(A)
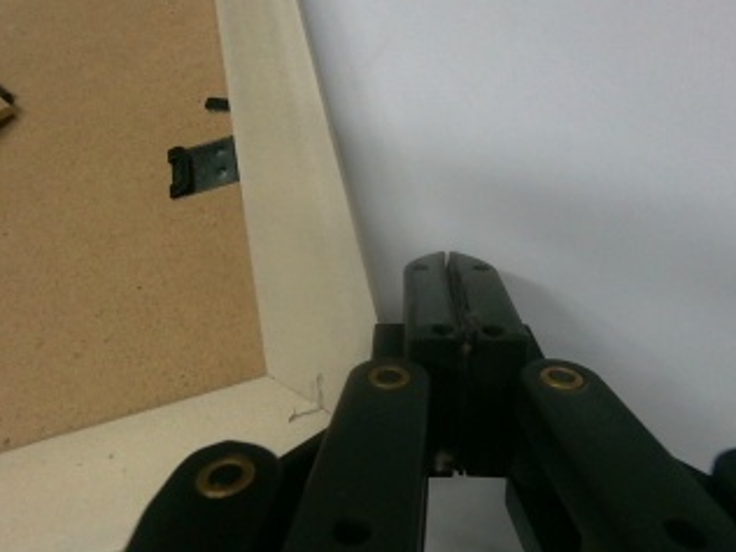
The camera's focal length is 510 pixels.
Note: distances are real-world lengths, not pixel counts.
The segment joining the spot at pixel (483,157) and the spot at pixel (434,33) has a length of 0.050 m.
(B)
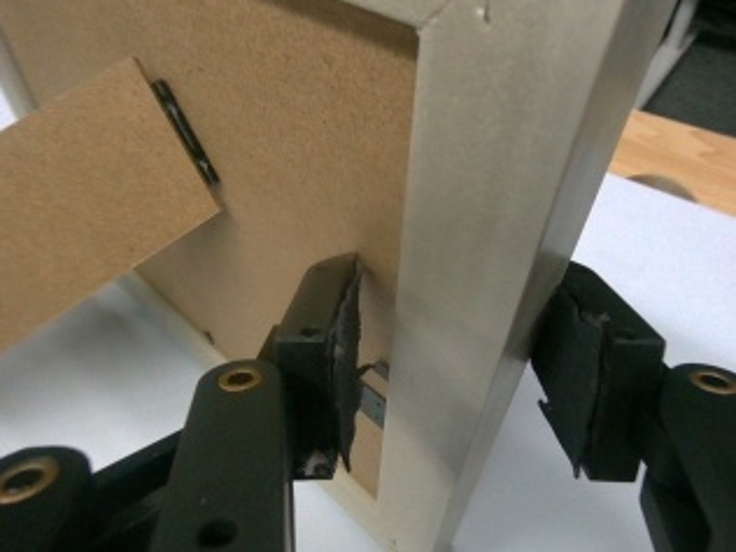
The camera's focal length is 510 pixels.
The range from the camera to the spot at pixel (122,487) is 0.062 m.
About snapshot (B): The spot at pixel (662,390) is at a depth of 0.066 m.
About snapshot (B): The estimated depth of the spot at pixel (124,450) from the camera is 0.222 m.
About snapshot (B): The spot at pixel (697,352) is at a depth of 0.219 m.
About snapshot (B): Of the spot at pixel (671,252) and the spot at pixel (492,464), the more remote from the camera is the spot at pixel (671,252).
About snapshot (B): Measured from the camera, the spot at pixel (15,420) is 0.238 m away.
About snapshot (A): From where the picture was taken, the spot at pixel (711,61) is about 0.133 m away.
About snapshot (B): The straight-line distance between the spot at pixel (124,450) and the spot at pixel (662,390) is 0.221 m.
